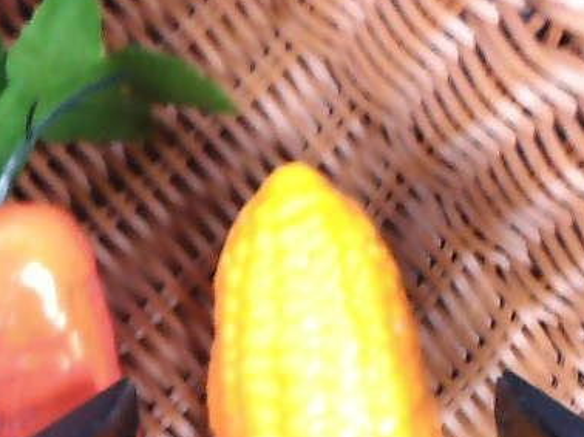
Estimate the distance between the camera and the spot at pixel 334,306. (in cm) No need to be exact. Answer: approximately 13 cm
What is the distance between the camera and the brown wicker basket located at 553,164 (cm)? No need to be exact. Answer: approximately 14 cm
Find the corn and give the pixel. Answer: 329,411
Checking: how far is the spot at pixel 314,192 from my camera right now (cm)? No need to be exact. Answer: approximately 14 cm
